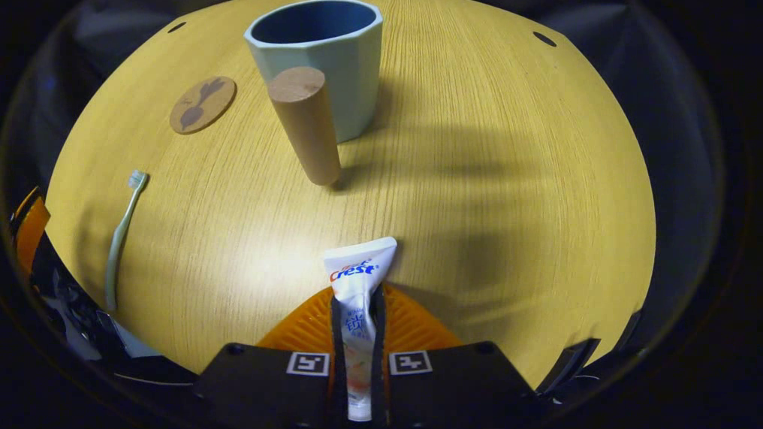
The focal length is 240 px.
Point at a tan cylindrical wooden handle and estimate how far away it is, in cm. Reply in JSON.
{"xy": [298, 86], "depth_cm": 7.3}
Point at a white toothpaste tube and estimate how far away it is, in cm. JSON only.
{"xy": [355, 263], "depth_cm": 12.9}
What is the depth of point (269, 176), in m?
0.162
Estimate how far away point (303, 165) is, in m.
0.120
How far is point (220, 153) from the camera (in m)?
0.170
